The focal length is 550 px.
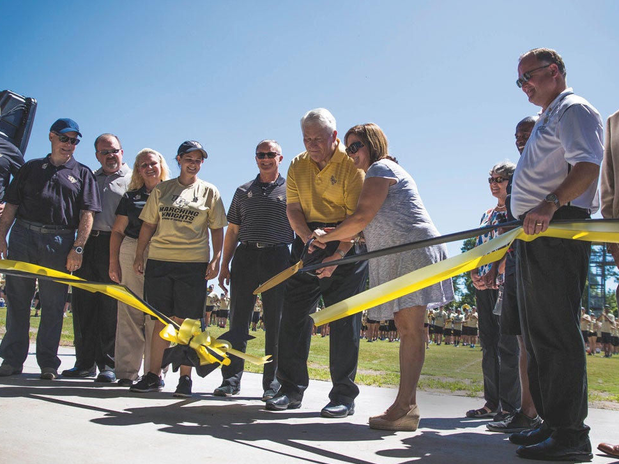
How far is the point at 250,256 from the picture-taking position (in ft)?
16.4

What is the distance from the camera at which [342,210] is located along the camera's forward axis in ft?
14.2

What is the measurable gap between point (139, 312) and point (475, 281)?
301cm

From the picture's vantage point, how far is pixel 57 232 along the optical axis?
514cm

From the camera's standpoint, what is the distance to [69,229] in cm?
522

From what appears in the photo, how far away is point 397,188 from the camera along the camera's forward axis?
380 centimetres

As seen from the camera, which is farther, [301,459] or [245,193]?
[245,193]

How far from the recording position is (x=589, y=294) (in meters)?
46.4

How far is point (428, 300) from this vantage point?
3.47m

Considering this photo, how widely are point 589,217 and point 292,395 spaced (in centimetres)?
242

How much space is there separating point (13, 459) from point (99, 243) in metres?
3.64

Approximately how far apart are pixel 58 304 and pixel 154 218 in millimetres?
1211

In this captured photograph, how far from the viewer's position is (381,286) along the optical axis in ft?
10.8

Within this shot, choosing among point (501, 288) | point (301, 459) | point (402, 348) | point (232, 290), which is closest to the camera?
point (301, 459)

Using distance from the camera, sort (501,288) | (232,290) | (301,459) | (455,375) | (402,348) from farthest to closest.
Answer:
(455,375)
(232,290)
(501,288)
(402,348)
(301,459)

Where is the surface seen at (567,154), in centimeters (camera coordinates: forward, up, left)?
(273, 39, -128)

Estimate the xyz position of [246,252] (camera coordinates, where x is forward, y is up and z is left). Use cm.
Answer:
(503, -19, 57)

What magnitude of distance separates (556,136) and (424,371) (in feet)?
29.1

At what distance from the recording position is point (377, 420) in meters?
3.40

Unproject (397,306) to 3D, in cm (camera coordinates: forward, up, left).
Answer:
(350, -47, -55)

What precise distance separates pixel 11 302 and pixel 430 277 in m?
3.91

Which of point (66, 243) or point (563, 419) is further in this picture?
point (66, 243)
